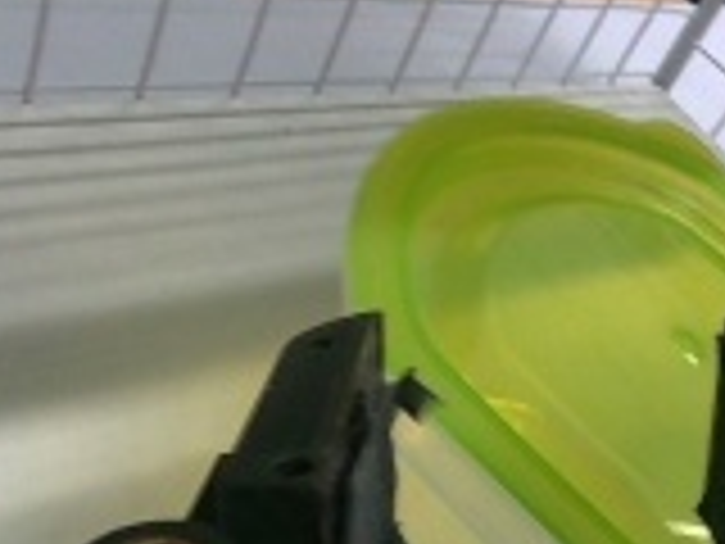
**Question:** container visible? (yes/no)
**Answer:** yes

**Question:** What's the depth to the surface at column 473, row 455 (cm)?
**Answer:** 10.3

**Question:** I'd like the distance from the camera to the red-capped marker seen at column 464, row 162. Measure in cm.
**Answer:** not found

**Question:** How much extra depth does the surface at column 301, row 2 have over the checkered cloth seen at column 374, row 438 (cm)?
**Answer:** no checkered cloth visible

